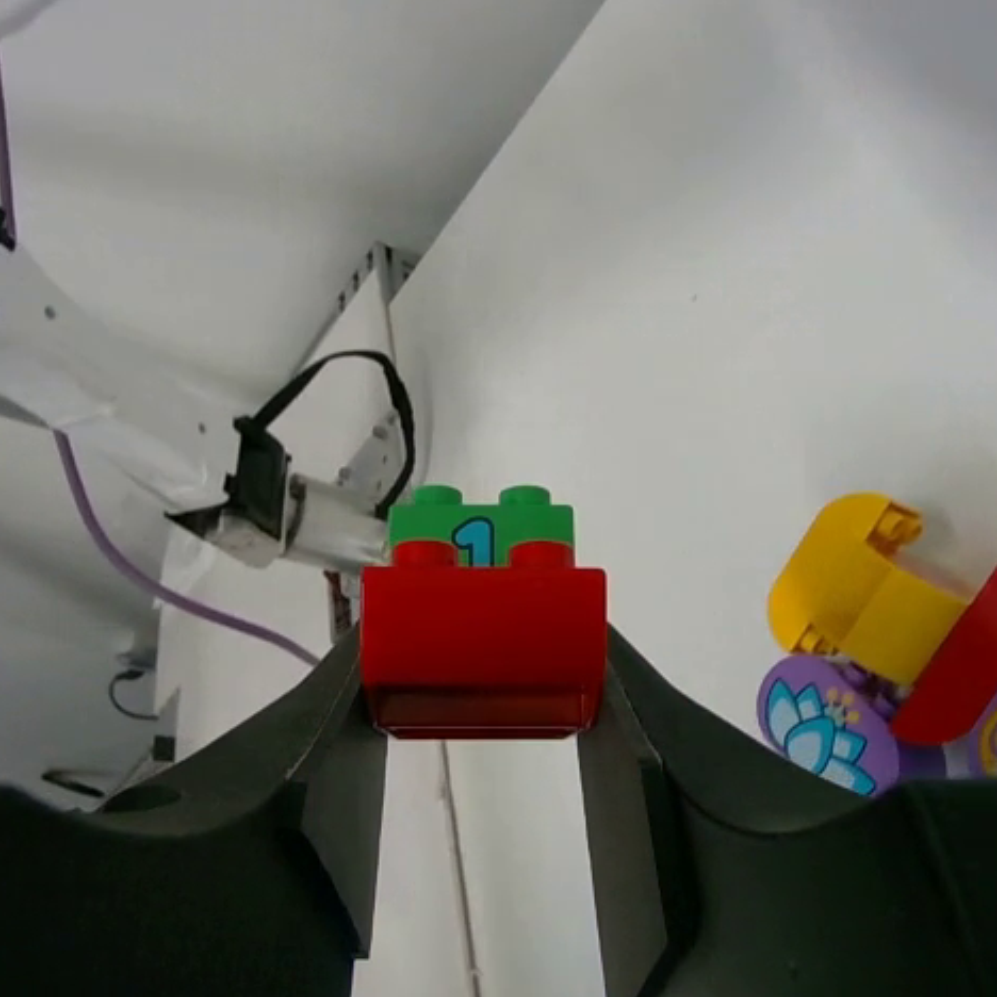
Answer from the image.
> To stop the yellow lego seen at (840, 597) from being pushed sideways into the red lego seen at (471, 650), which side of the yellow lego seen at (840, 597) should a stopper go on, right or left, as the camera sees it?
Left
> Which side of the yellow lego seen at (840, 597), left or right from the camera's view, can a gripper come in from sideways with no risk of bumping the red lego seen at (471, 650)?
Right
> If you ran a tape measure from the lens to each object, which of the yellow lego seen at (840, 597) or the red lego seen at (471, 650) would give the smaller reading?
The red lego
> Is the sign of range_to(the red lego seen at (471, 650)) minus range_to(the yellow lego seen at (840, 597)) negative or positive?
Negative
